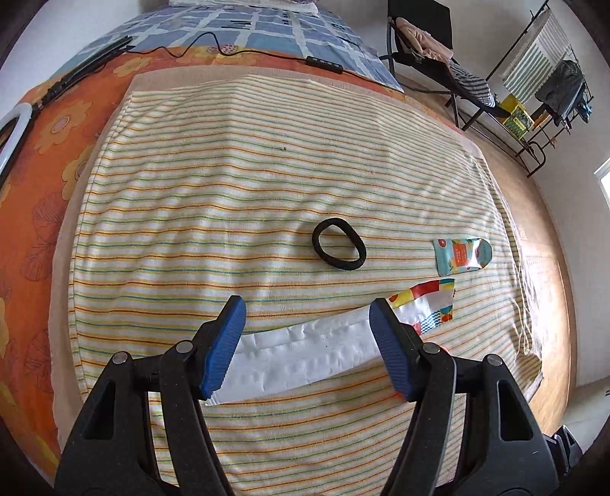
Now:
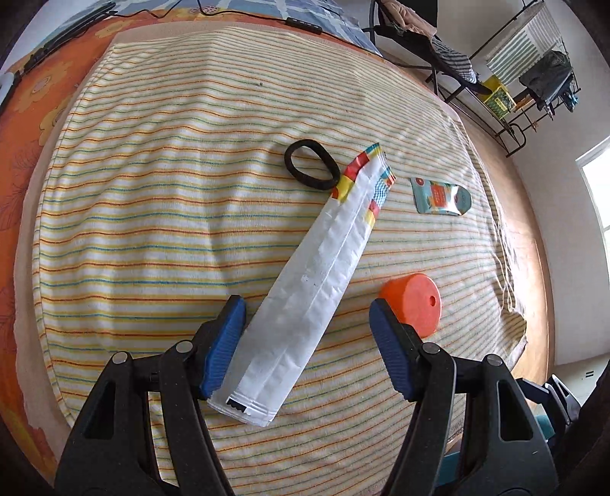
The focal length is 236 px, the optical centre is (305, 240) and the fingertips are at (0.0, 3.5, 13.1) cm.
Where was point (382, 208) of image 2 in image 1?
[405, 278]
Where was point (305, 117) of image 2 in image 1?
[330, 186]
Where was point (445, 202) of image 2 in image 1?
[467, 260]
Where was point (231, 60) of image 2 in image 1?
[253, 119]
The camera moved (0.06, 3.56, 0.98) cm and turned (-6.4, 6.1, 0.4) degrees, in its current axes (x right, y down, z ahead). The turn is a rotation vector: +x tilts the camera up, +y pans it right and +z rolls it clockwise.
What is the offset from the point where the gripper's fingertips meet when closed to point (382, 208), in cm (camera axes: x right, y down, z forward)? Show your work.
Same point in image 1: (405, 278)
Lens distortion: too large to triangulate
Estimated depth ~ 17.7 cm
Right of the camera ~ 6.0 cm
Down from the camera ~ -2.5 cm
Offset = (right, down, depth) - fingertips = (6.0, -2.5, 17.7) - (0.0, 3.5, 13.1) = (6.0, -6.0, 4.6) cm
If I closed now, would that point be between the fingertips? no
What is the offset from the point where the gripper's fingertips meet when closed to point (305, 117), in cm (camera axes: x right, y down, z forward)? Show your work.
Same point in image 1: (330, 186)
Lens distortion: too large to triangulate
Estimated depth ~ 17.4 cm
Right of the camera ~ 0.0 cm
Down from the camera ~ -10.0 cm
Offset = (right, down, depth) - fingertips = (0.0, -10.0, 17.4) - (0.0, 3.5, 13.1) = (0.0, -13.5, 4.3) cm
If I closed now, would that point be between the fingertips? no
